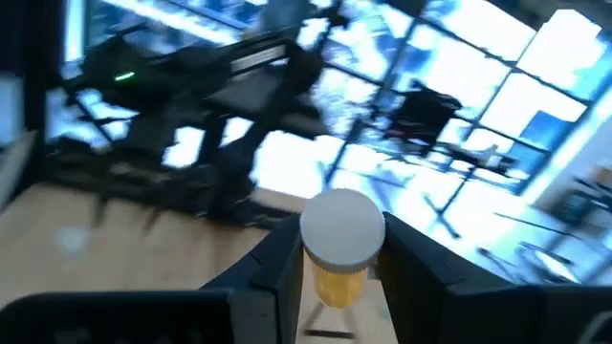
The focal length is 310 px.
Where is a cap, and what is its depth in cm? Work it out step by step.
Position in the image: (340, 219)
Edges: (300, 231), (384, 231)
Span in the image = 384 - 300 = 84 px
Actual span ≈ 2.5 cm
Distance = focal length × actual span / span in the image = 310 × 2.5 / 84 = 9.2 cm
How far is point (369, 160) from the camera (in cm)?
306.3
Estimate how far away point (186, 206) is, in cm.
66.4
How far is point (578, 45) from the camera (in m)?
2.838
